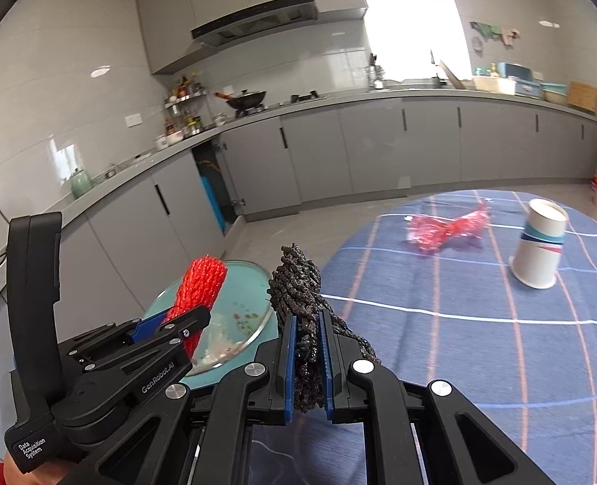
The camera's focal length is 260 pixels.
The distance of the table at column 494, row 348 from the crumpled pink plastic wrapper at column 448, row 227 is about 164 mm.
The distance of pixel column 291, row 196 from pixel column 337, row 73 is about 1147 mm.
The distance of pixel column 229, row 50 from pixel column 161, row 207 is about 1694 mm.
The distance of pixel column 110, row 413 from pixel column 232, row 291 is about 380 mm.
